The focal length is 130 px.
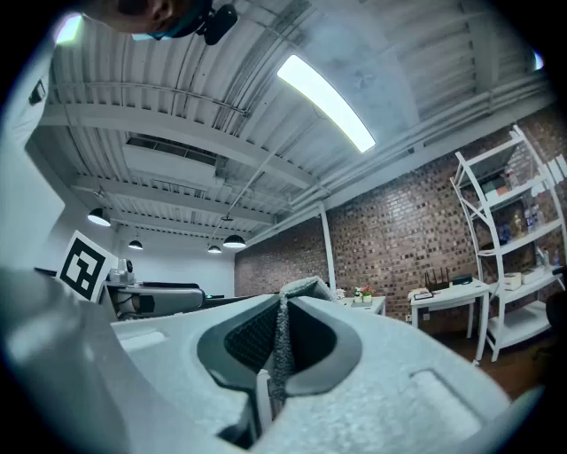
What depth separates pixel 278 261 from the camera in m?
3.735

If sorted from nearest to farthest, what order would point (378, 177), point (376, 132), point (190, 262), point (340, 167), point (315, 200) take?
point (376, 132) < point (378, 177) < point (340, 167) < point (315, 200) < point (190, 262)

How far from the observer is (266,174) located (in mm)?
2447

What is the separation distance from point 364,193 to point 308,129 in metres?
1.392

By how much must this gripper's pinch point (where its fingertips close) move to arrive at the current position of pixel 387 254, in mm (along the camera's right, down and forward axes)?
(1513, 312, 1561)

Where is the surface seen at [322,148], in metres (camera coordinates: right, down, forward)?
(0.614, -1.297, 1.926)

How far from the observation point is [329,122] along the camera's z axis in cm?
149.7

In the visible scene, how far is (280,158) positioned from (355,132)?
4.250 feet

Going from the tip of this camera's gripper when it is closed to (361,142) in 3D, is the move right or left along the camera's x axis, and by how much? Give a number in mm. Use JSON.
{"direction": "right", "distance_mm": 820}

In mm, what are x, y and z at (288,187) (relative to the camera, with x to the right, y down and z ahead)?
(81, -921, 2891)

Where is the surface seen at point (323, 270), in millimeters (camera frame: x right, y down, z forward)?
(775, 811, 2542)

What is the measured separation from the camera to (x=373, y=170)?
6.433 feet

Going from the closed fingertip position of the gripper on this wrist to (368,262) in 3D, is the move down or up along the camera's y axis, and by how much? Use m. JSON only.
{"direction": "down", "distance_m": 0.479}

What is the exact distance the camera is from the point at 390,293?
1.519 m

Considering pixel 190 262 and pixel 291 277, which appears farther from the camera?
pixel 190 262

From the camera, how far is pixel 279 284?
355.4cm

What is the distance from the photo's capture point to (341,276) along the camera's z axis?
2.203 m

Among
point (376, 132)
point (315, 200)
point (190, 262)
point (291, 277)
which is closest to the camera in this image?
point (376, 132)

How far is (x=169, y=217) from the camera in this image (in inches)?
145.16

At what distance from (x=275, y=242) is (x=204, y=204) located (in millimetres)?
2230

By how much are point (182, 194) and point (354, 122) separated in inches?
136.78

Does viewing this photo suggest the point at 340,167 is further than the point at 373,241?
Yes

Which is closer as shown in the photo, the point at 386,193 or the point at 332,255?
the point at 386,193

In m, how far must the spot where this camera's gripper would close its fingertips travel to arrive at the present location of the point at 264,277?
4.400

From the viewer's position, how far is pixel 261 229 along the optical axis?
16.474ft

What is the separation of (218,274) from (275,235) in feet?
11.926

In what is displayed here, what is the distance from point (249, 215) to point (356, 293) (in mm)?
3132
